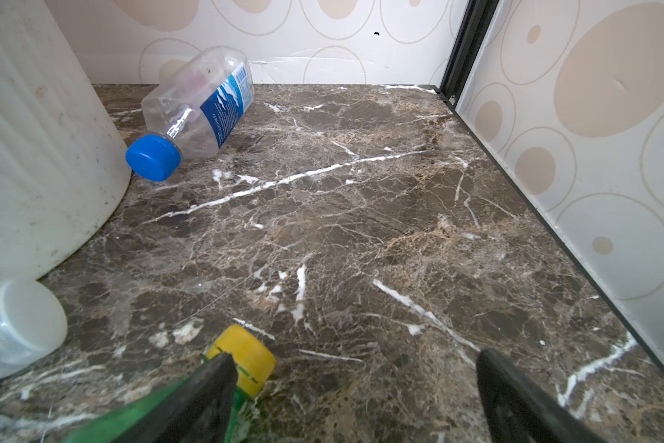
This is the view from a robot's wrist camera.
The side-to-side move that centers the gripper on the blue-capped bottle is 133 millimetres to the left.
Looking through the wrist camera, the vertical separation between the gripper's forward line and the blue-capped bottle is 73 millimetres up.
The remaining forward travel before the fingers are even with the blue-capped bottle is 167 millimetres.
